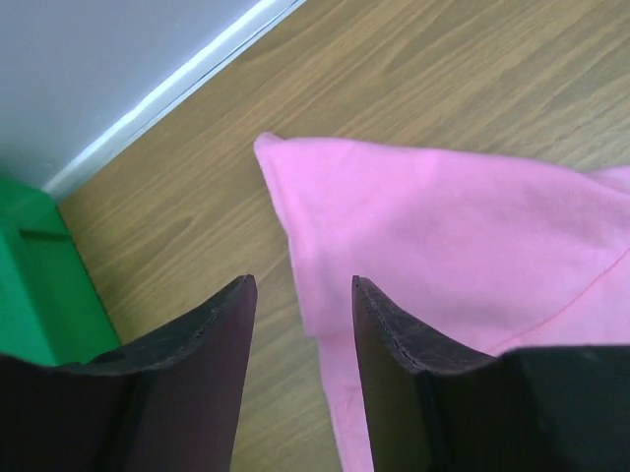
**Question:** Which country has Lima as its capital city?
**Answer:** Lima is the capital city of Peru.

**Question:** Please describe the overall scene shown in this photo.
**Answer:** The photo looks down on a brown wood-grain surface on which a piece of pink fabric is lying. Part of a green object is visible at the left edge, and a pale bluish-grey area occupies the upper left corner. Two dark gripper fingers extend into view from the bottom.

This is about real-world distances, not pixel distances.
**Question:** Give me the direct distance from the spot at (x=246, y=268) to the spot at (x=197, y=96).
**Answer:** 121 mm.

**Question:** Which of the spot at (x=580, y=88) and the spot at (x=197, y=96) is at the greater distance from the camera?
**Answer:** The spot at (x=197, y=96).

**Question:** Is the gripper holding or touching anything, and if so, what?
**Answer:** The gripper does not appear to be holding anything, as its fingers are open with nothing gripped between them.

**Question:** Judging from the image, how far is the spot at (x=141, y=25) from the pink t-shirt @ (x=443, y=236)?
**Answer:** 212 mm.

**Question:** The pink t-shirt @ (x=443, y=236) is how far from the camera?
**Answer:** 205 mm.

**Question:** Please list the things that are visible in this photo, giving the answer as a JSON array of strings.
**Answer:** ["pink fabric", "brown wood-grain surface", "green object", "pale bluish-grey area", "dark gripper fingers"]

